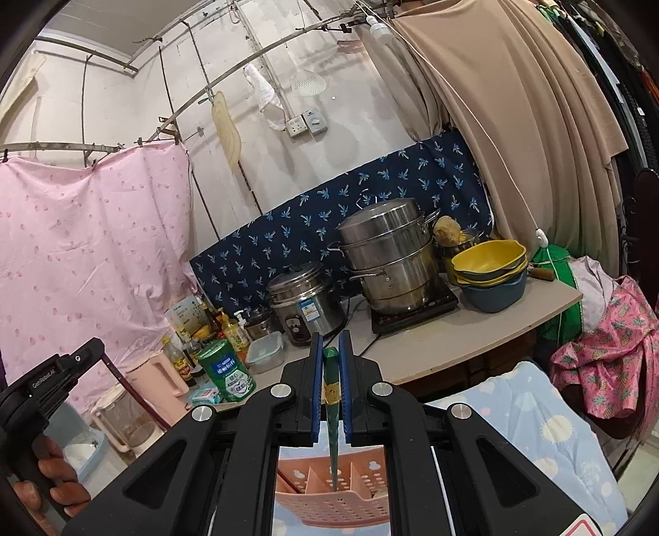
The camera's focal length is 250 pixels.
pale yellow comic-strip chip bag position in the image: Not in this picture
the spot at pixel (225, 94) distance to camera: 103 centimeters
